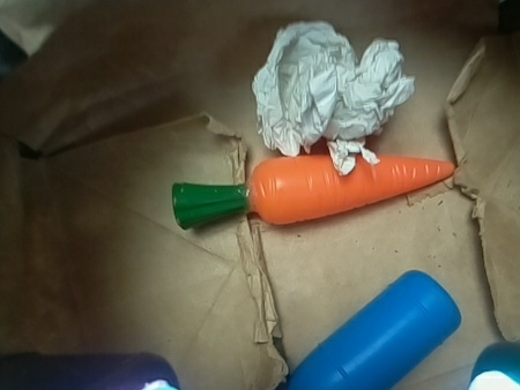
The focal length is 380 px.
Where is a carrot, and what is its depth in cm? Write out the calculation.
Pixel: (288, 190)
Edges: (173, 200), (447, 176)
Span in the image = √((447 - 173)² + (200 - 176)²) = 275 px
Physical span ≈ 12.3 cm
Distance = focal length · physical span / span in the image = 380 · 12.3 / 275 = 17.0 cm
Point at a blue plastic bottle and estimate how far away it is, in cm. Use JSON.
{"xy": [364, 358], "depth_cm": 15.2}
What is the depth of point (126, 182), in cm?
17.4
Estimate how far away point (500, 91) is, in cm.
17.9
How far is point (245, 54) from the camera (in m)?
0.171
